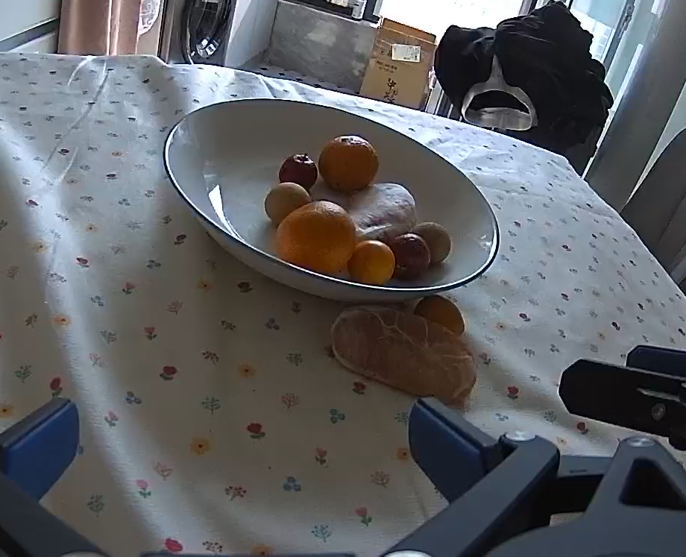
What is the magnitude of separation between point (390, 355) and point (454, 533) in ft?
0.62

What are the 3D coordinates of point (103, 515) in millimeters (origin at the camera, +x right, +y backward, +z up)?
(-79, -165, -83)

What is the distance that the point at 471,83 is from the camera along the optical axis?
1234 millimetres

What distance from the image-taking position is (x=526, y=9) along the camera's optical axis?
2.50m

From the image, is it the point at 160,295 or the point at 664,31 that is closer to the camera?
the point at 160,295

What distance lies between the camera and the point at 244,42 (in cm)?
233.8

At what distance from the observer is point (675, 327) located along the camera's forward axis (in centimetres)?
40.1

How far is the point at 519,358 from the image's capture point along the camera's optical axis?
309mm

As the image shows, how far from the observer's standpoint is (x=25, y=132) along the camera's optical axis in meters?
0.34

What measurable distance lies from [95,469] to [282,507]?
71 millimetres

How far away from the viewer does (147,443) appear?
19.7cm

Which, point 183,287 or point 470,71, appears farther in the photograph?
point 470,71

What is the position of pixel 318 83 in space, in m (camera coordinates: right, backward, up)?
(-0.108, -2.768, 1.014)

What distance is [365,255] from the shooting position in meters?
0.29

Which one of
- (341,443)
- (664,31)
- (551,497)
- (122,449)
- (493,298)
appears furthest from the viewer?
(664,31)

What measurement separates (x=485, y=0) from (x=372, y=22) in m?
0.61

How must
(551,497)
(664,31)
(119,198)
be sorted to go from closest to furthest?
(551,497) < (119,198) < (664,31)

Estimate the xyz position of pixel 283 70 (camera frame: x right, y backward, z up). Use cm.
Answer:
(-28.6, -275.8, 109.0)

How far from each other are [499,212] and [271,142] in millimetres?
197

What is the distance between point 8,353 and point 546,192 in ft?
1.54

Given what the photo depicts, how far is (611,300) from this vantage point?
395mm

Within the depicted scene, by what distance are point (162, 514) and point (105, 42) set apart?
122.4 centimetres

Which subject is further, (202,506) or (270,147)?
(270,147)
